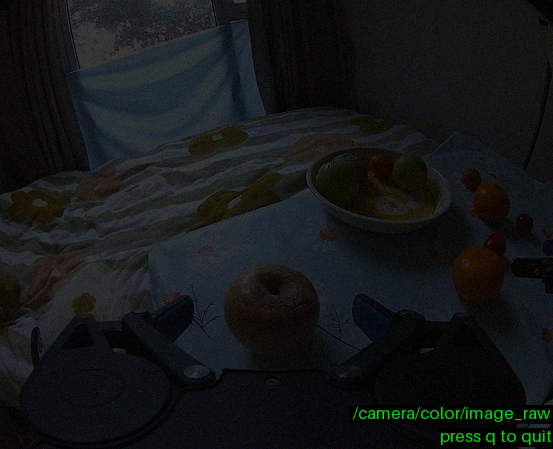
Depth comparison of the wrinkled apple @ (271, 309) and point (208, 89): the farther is point (208, 89).
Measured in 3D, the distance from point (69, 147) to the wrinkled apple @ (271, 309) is 157 cm.
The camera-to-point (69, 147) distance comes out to 106 cm.
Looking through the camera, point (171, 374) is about 6 cm away.
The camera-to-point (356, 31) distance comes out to 104 cm.
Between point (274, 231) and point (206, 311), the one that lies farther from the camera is point (274, 231).
